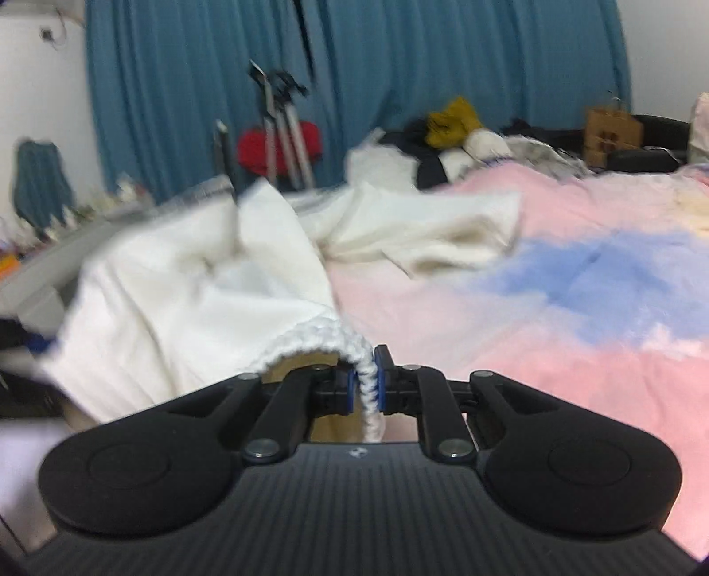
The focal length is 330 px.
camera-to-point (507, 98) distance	1.3 m.
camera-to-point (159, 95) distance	1.4 m.
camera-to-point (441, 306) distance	0.3 m.
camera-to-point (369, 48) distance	1.3 m.
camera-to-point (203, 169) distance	1.6 m.
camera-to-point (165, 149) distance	1.6 m.
